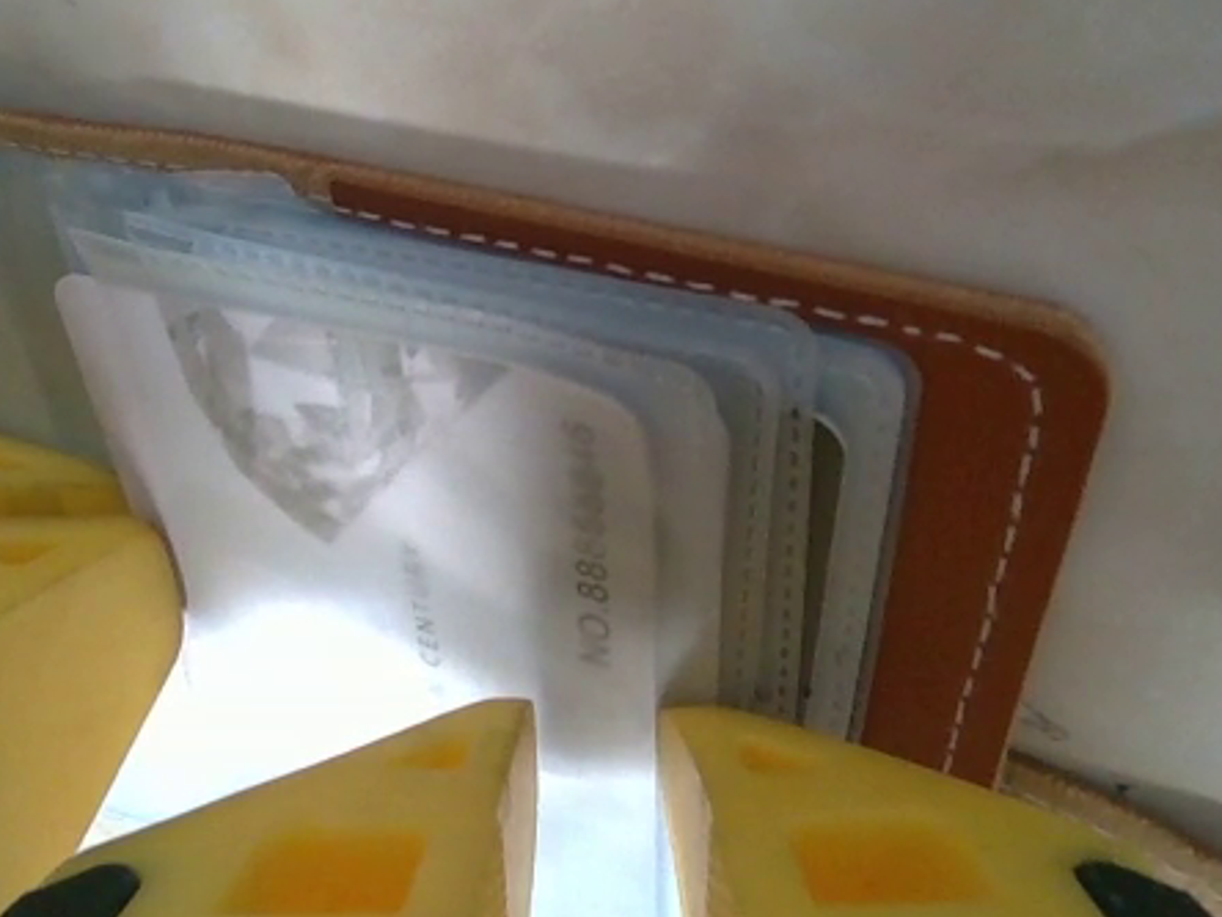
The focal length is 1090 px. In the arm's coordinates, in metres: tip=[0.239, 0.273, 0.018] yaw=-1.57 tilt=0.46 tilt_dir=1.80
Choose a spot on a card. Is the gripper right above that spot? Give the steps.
Card: pixel (466, 521)
Going straight down, the gripper lands at: (613, 743)
Error right in the picture ~ -0.013 m
Error up in the picture ~ 0.021 m
Picture right, in the arm's axes = (cos(yaw), sin(yaw)) = (cos(-1.57), sin(-1.57)) = (0.001, -1.000)
Picture up, in the arm's axes = (-sin(yaw), cos(yaw)) = (1.000, 0.001)
Move = error right * picture right + error up * picture up = -0.013 * (0.001, -1.000) + 0.021 * (1.000, 0.001) = (0.021, 0.013) m
Goal = tip + move = (0.239, 0.273) + (0.021, 0.013) = (0.260, 0.286) m
Distance to move = sqrt(0.021**2 + 0.013**2) = 0.025 m
Lined up (within 0.02 m)? 0.025 >= 0.02, so no
